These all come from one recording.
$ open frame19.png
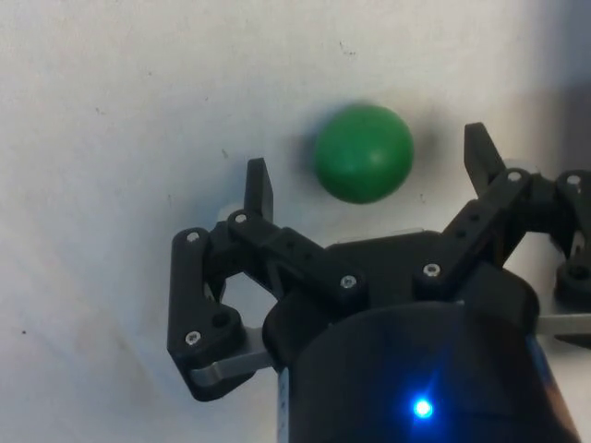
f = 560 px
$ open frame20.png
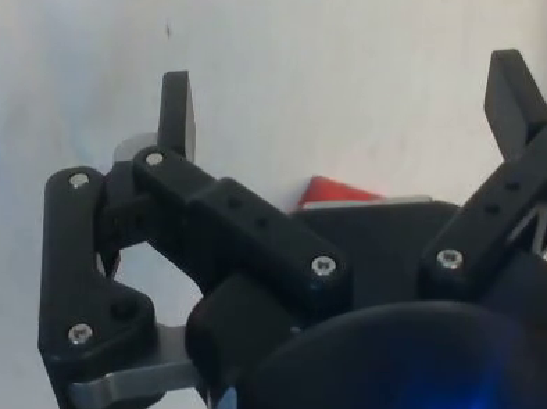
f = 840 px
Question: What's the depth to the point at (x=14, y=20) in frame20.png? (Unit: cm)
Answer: Somewhere near 37.6 cm.

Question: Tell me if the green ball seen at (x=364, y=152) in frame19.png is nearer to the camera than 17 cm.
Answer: Nope

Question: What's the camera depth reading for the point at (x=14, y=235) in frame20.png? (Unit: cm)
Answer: 45.1 cm from the camera.

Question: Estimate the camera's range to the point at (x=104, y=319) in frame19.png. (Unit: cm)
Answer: Roughly 32.7 cm from the viewpoint.

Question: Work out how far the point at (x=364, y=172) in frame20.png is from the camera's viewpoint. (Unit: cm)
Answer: Depth: 44.6 cm.

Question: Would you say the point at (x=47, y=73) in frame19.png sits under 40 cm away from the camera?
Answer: Yep

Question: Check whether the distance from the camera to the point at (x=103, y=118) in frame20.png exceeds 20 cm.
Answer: Yep

